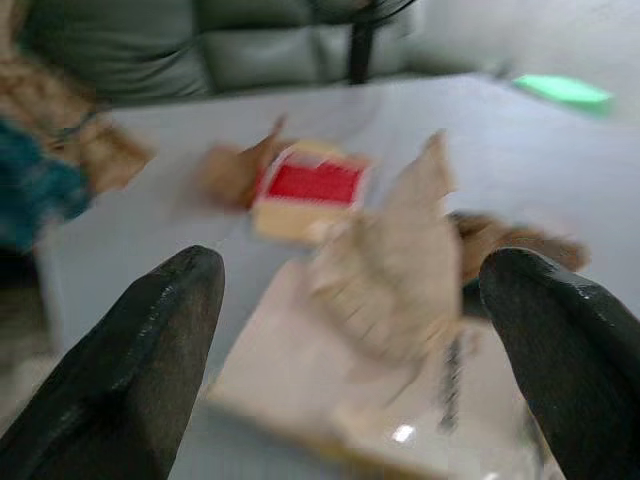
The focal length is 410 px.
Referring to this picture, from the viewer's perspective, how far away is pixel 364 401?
19.4 centimetres

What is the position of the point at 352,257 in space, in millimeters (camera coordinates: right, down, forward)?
(19, 13, 243)

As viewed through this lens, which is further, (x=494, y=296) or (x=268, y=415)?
(x=268, y=415)

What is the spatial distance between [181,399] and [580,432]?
0.069 meters

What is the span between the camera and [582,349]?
0.214 feet

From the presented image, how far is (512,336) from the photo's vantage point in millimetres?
89

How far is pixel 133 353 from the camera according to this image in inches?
2.34

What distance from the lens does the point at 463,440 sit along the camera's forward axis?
0.182m

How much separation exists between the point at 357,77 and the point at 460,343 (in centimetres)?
78.3

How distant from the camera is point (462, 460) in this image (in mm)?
174

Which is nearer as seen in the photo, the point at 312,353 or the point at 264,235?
the point at 312,353

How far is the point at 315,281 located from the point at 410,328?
0.062 m

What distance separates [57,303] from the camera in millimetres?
232

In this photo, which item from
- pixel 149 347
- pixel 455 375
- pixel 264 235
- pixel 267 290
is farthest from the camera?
pixel 264 235

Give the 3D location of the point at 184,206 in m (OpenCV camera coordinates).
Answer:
(-0.110, -0.024, 0.327)

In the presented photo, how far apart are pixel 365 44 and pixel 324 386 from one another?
798 mm

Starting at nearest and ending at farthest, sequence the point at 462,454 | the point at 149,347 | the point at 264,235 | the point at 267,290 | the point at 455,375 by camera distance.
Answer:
1. the point at 149,347
2. the point at 462,454
3. the point at 455,375
4. the point at 267,290
5. the point at 264,235

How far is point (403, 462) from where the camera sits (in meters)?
0.170

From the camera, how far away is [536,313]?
79 millimetres

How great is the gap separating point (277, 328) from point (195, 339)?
14.4 centimetres

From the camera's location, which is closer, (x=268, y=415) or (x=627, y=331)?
(x=627, y=331)

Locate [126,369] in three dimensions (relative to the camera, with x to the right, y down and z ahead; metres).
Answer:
(-0.027, 0.019, 0.057)

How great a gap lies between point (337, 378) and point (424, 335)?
49mm
